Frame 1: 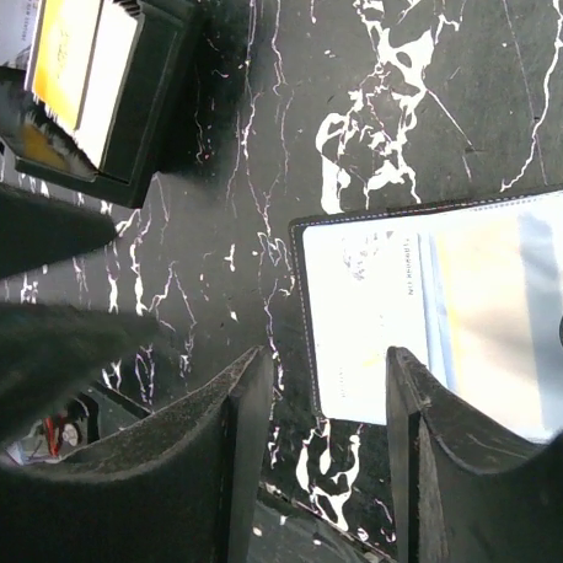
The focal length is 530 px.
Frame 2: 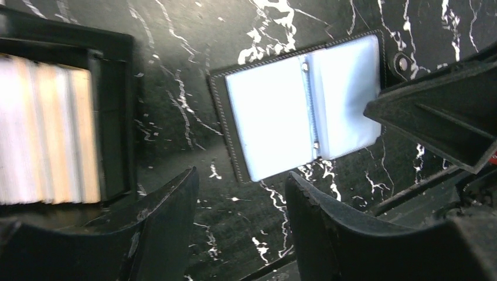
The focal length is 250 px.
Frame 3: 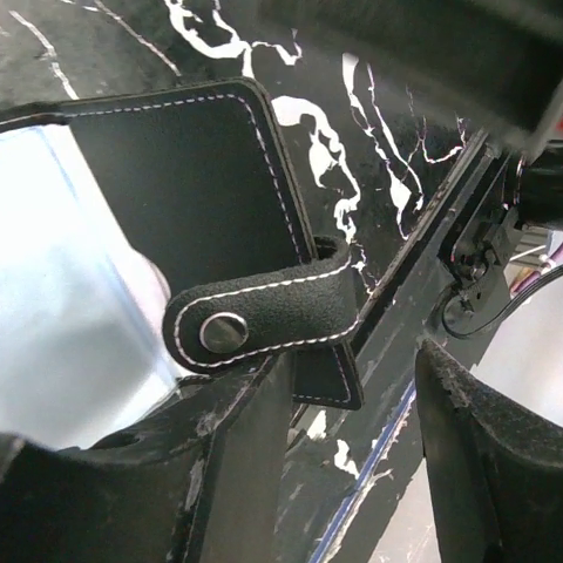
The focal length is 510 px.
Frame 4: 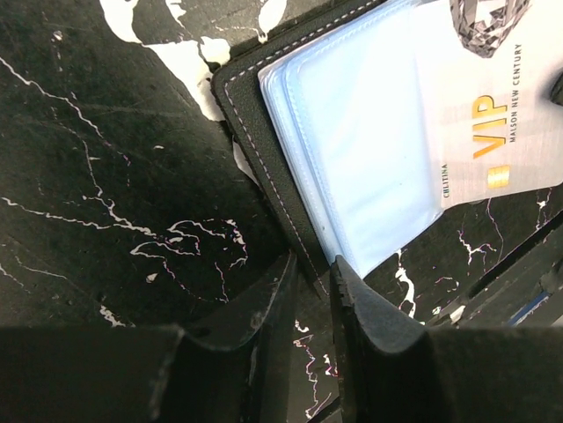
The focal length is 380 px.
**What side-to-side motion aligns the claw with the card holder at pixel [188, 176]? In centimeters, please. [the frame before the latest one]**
4.6 cm to the left

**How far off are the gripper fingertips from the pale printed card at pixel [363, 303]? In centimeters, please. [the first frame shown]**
10.1 cm

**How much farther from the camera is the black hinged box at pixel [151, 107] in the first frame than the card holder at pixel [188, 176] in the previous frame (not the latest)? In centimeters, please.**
13.9 cm

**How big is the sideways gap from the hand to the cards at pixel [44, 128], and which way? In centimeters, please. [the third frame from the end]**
11.1 cm to the left

